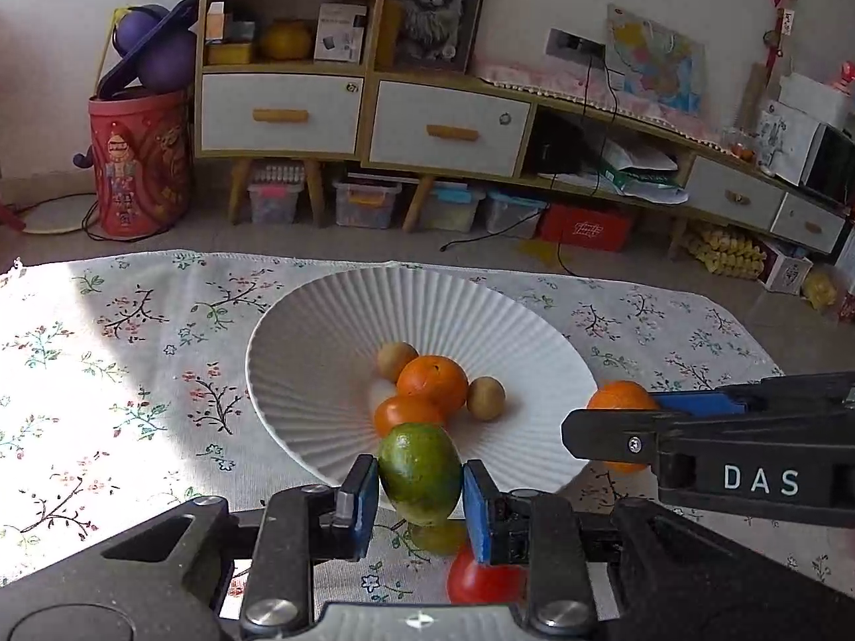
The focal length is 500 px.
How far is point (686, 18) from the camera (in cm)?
113.7
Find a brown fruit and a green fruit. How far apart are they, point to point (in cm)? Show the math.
Brown fruit: pixel (487, 397), depth ≈ 29.3 cm
Green fruit: pixel (421, 474), depth ≈ 14.7 cm
Difference in the image plane ≈ 4.2 cm
Depth difference = 29.3 - 14.7 = 14.6 cm
Total distance = sqrt(difference in the image plane^2 + depth difference^2) = sqrt(4.2^2 + 14.6^2) = 15.2 cm
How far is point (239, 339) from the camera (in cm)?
33.4
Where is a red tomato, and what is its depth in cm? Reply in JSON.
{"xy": [472, 582], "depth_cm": 20.1}
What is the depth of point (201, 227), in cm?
112.6
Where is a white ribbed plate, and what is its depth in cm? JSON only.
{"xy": [314, 384], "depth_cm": 28.2}
